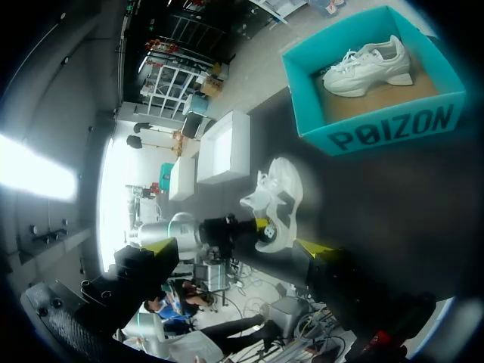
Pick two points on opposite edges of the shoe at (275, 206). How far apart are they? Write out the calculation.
Real size ≈ 23.3 cm
Opposite edges: (264, 173), (289, 246)
Apparent size = √((289 - 264)² + (246 - 173)²) = 77 px
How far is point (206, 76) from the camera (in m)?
2.780
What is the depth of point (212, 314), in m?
2.289
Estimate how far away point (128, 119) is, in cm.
384.0
